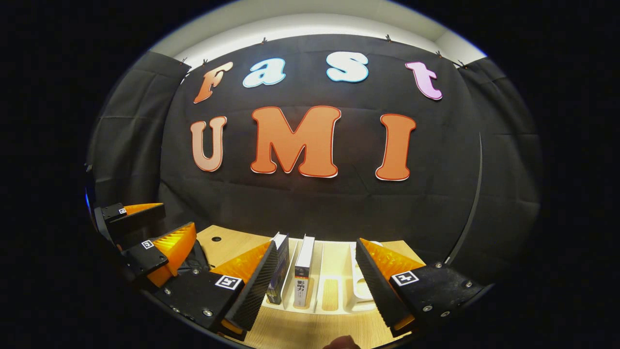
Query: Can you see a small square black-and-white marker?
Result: Yes.
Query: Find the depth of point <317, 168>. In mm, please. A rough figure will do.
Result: Approx. 584 mm.
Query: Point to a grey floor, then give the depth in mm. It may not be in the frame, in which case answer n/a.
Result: n/a
